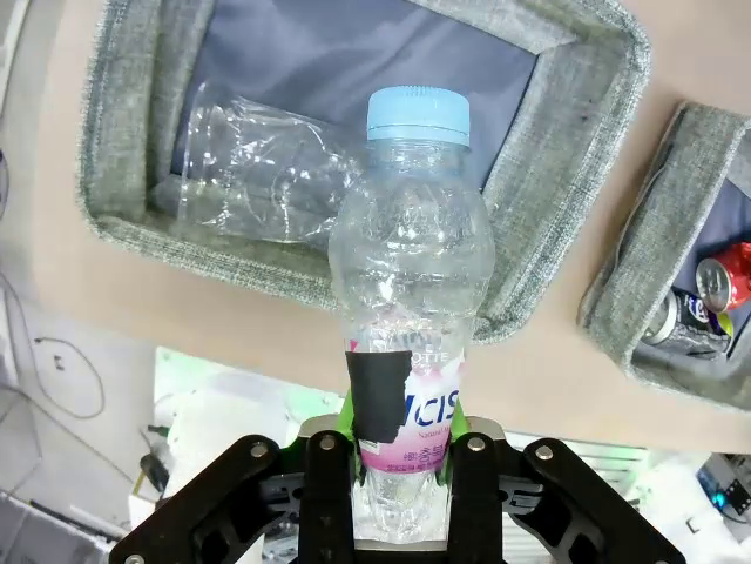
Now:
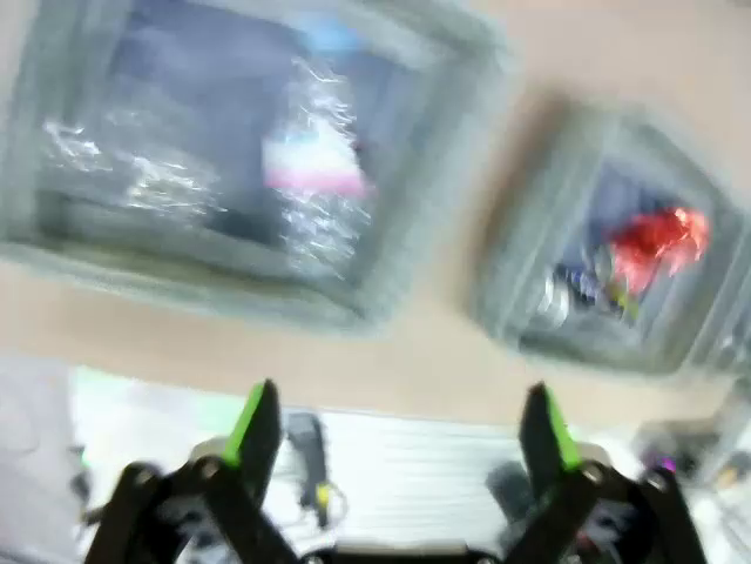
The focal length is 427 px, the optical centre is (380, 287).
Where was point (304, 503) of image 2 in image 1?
hidden
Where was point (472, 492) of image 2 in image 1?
hidden
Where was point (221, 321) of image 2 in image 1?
[331, 316]
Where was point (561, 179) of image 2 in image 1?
[696, 202]
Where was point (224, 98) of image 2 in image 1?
[357, 82]
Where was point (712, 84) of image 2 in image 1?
out of view
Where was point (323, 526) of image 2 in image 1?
hidden
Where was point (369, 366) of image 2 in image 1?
[477, 375]
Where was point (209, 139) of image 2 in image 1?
[338, 124]
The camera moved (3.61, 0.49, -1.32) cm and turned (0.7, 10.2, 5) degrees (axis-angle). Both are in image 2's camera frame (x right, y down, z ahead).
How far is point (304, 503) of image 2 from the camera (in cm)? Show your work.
Match in image 1: hidden, so can't triangulate
Depth by eye ≈ 60.1 cm
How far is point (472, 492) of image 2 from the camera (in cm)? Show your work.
Match in image 1: hidden, so can't triangulate
Depth by eye ≈ 74.7 cm
